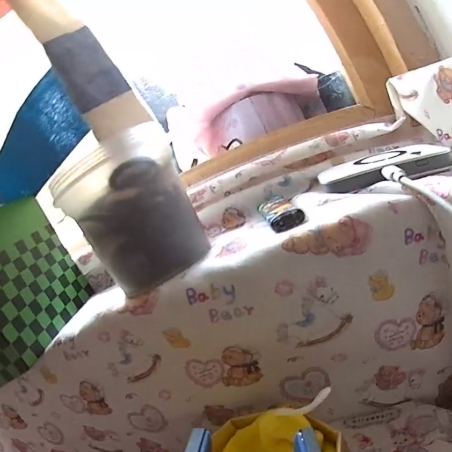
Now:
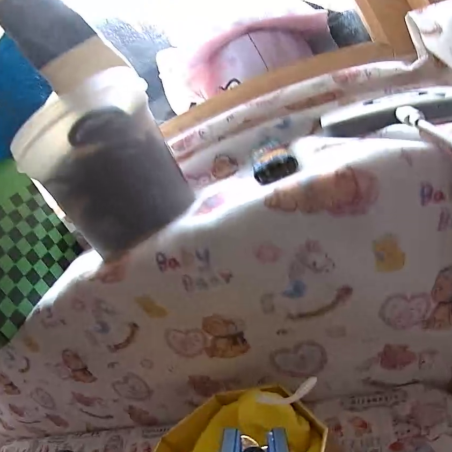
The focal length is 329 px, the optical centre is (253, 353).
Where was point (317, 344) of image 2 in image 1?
[322, 370]
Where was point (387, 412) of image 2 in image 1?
[385, 426]
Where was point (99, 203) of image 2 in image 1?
[130, 243]
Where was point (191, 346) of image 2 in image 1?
[210, 376]
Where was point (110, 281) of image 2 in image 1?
[140, 313]
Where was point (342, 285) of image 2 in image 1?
[345, 314]
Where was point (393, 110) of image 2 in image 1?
[379, 169]
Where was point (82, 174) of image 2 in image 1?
[122, 215]
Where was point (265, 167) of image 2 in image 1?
[279, 218]
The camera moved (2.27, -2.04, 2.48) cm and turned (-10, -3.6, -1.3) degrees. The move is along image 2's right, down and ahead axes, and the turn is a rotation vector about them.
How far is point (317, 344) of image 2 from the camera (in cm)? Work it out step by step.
Same point in image 1: (322, 370)
Lens distortion: small
Without the rotation = (322, 370) rotated by (10, 3.6, 1.3) degrees = (345, 314)
Parallax in y = 314 - 344 = -30 px
Pixels from centre = 314 - 353 = -39 px
Depth = (focal length × move down - pixels from centre × move ahead) / parallax = (329 × (-2.04) - (-39) × 2.48) / (-30) = (-671.16 - (-96.72)) / (-30) = -574.44 / (-30) = 19.1 cm
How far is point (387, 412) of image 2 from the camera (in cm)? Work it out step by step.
Same point in image 1: (385, 426)
Lens distortion: too large to triangulate
Depth ≈ 19.5 cm
